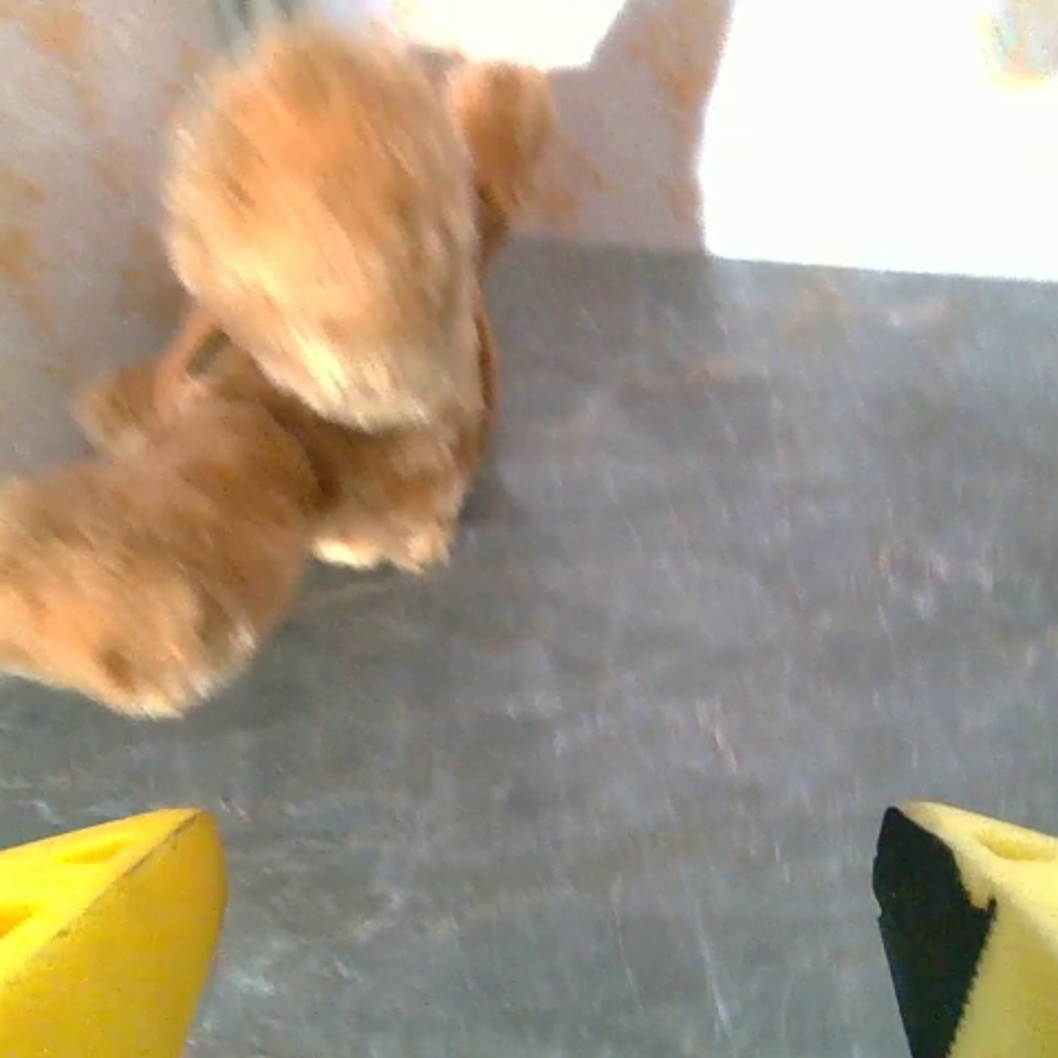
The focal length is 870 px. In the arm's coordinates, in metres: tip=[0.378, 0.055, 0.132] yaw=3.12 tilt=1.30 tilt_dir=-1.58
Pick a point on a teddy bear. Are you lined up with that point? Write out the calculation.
Teddy bear: at (285, 353)
Going straight down, the gripper lands: below the image
Offset right in the image ≈ -0.053 m
Offset up in the image ≈ 0.112 m
Image right, in the arm's axes = (cos(yaw), sin(yaw)) = (cos(3.12), sin(3.12)) = (-1.000, 0.022)
Image up, in the arm's axes = (-sin(yaw), cos(yaw)) = (-0.022, -1.000)
Move = offset right · image right + offset up · image up = -0.053 · (-1.000, 0.022) + 0.112 · (-0.022, -1.000) = (0.051, -0.113) m
Target = tip + move = (0.378, 0.055) + (0.051, -0.113) = (0.429, -0.058) m
Distance to move = √(0.051² + (-0.113)²) = 0.124 m
Lined up (within 0.02 m)? 0.124 ≥ 0.02, so no
